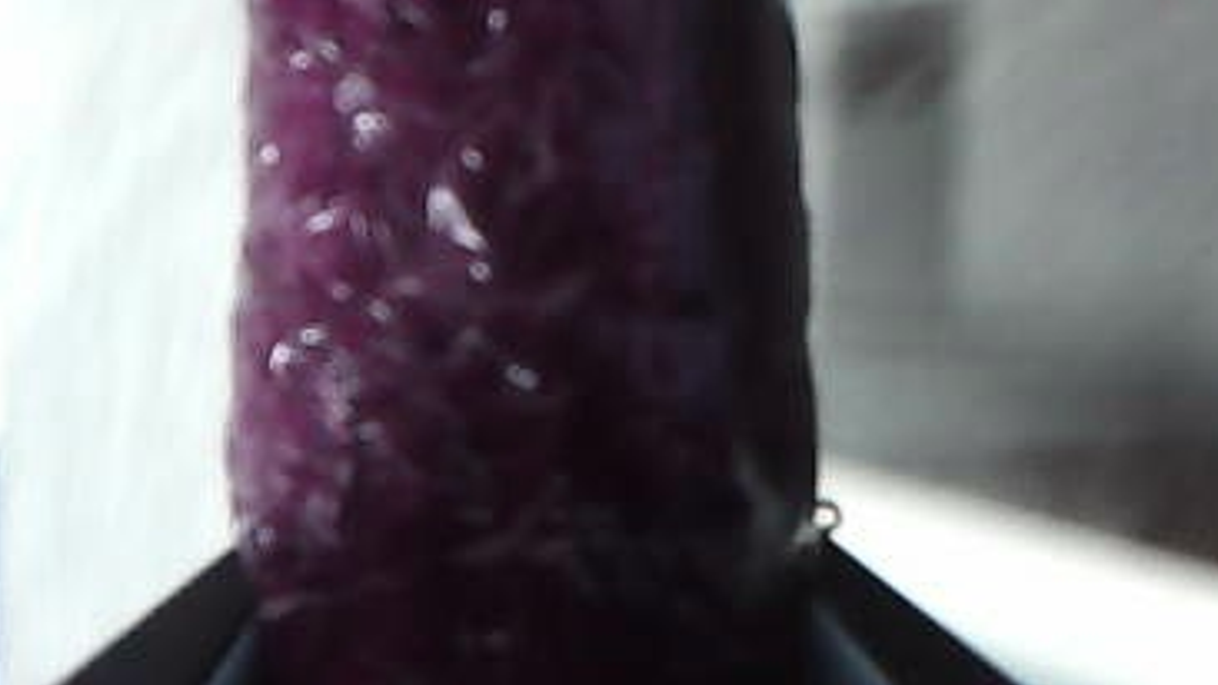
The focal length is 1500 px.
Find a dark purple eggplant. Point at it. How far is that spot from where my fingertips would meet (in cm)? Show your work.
Where the fingertips would meet: at (544, 547), depth ~ 13.4 cm
Dark purple eggplant: at (524, 437), depth ~ 9.6 cm
Ahead = object depth - fingertip depth = 9.6 - 13.4 = -3.8 cm
Right of the fingertips ~ -0.1 cm
Down from the fingertips ~ -1.4 cm
Straight-line distance = sqrt(ahead**2 + right**2 + down**2) = sqrt((-3.8)**2 + (-0.1)**2 + (-1.4)**2) = 4.1 cm
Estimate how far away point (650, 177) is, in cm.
9.7
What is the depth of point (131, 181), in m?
0.613
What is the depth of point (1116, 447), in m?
0.249
